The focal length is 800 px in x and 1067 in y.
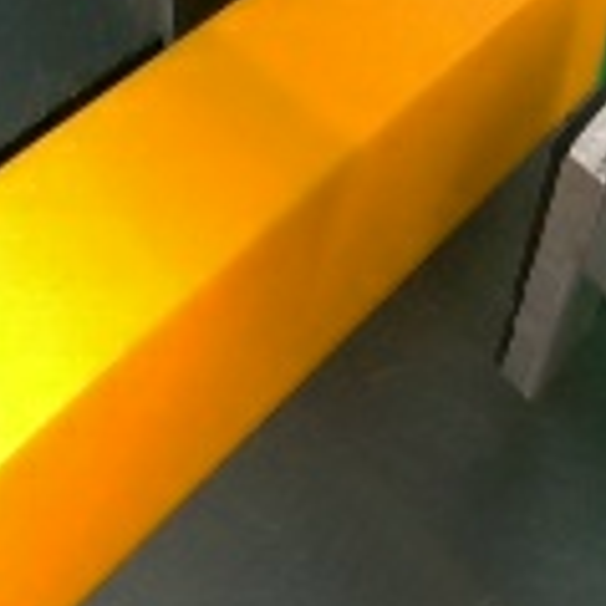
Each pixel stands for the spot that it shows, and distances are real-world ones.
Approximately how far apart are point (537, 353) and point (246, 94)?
5.8 cm

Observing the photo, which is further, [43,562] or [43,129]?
[43,129]

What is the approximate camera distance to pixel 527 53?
157 mm

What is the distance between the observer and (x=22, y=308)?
0.374 feet

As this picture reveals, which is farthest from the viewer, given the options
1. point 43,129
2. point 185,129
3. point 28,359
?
point 43,129

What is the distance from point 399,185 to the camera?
0.474 feet

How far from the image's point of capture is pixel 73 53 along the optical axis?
17.9 centimetres

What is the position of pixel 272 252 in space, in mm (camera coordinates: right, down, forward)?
(-5, -6, 125)

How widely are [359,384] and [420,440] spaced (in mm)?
14

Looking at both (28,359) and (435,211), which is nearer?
(28,359)

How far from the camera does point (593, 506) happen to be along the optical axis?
138 millimetres

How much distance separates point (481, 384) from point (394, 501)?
2.6 cm

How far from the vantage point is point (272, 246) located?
0.407ft

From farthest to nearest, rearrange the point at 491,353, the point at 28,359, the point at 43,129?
the point at 43,129 > the point at 491,353 > the point at 28,359

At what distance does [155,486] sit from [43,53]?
84 millimetres

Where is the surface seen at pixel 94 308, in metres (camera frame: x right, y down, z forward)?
(-0.030, 0.001, 0.114)

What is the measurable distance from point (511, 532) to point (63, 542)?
0.074 m

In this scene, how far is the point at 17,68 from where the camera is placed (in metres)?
0.173

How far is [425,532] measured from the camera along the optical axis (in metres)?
0.137

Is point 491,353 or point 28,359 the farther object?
point 491,353

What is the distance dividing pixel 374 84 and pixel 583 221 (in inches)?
1.66

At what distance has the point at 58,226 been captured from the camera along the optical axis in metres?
0.121

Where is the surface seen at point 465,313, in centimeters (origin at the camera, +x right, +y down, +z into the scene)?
(3.2, 0.2, 15.9)
